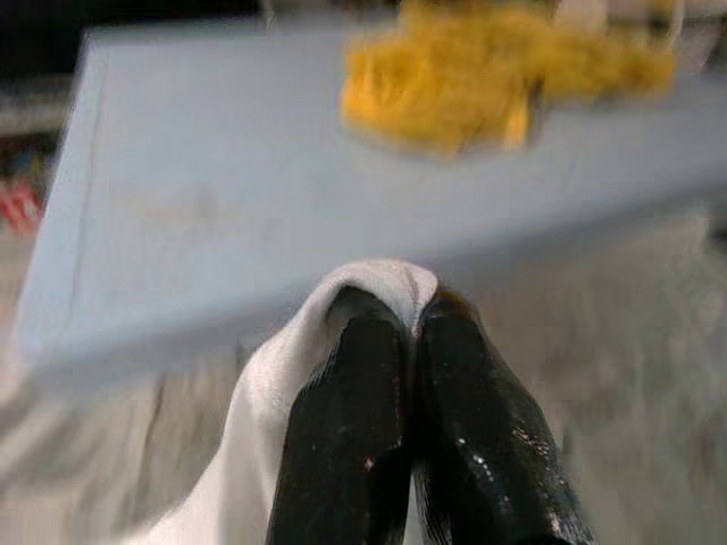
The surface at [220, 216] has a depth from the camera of 33.9 centimetres.
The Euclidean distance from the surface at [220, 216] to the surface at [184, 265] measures 5.6 centimetres.
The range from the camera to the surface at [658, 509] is 88.6 centimetres.
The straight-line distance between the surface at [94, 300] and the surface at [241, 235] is 9.8 centimetres.
